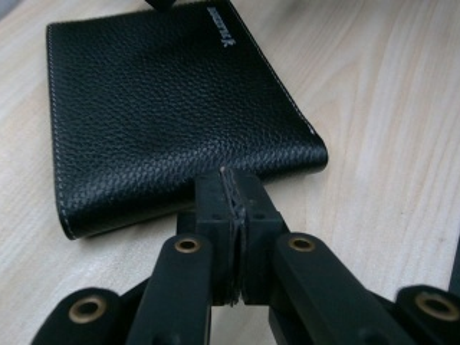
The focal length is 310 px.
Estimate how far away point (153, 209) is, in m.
0.111
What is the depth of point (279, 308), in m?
0.070
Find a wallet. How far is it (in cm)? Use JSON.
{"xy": [173, 108], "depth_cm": 12.6}
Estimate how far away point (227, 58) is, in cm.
14.1
